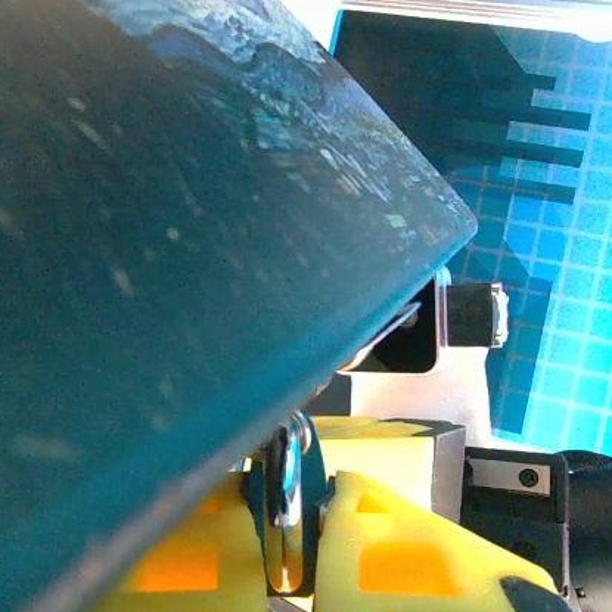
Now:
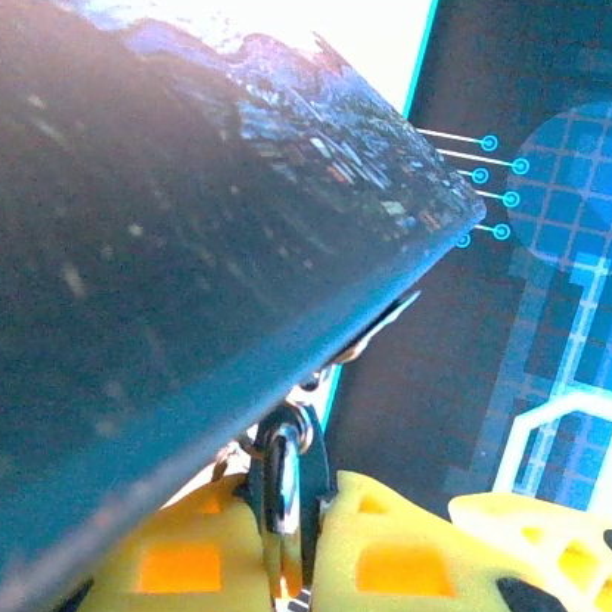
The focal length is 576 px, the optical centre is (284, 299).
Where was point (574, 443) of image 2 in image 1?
hidden
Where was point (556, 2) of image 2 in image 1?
[432, 79]
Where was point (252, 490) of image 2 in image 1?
on the gripper
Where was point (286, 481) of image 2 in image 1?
moved
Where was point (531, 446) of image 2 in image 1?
hidden
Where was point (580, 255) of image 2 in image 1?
hidden
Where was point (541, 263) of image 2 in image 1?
hidden
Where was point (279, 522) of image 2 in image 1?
moved
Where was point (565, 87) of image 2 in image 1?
[445, 153]
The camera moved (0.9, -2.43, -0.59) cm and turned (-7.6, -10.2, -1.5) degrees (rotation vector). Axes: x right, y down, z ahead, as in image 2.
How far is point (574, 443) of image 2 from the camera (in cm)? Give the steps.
Same point in image 1: hidden, so can't triangulate
Depth ≈ 61.8 cm
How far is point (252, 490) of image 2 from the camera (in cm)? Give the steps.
Same point in image 1: it moves with the camera, so can't triangulate
Depth ≈ 7.9 cm
